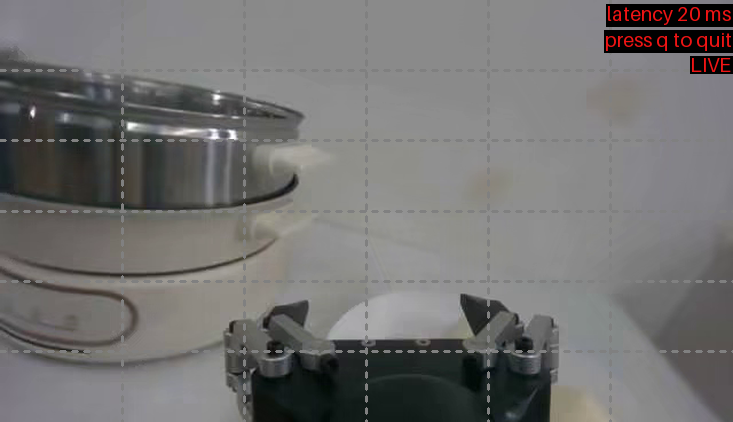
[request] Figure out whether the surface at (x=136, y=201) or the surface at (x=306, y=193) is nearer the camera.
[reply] surface at (x=136, y=201)
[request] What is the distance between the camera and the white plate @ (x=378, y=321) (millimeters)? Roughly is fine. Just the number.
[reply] 438
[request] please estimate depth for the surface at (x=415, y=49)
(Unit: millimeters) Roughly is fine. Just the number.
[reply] 616
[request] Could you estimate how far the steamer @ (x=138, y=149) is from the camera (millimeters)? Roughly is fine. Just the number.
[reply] 243
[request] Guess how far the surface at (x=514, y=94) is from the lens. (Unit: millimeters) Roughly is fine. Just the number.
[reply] 588
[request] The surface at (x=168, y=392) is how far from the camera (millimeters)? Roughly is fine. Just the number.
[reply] 307
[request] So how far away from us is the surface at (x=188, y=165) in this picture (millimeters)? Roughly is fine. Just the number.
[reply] 260
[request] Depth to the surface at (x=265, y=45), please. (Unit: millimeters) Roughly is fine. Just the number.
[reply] 683
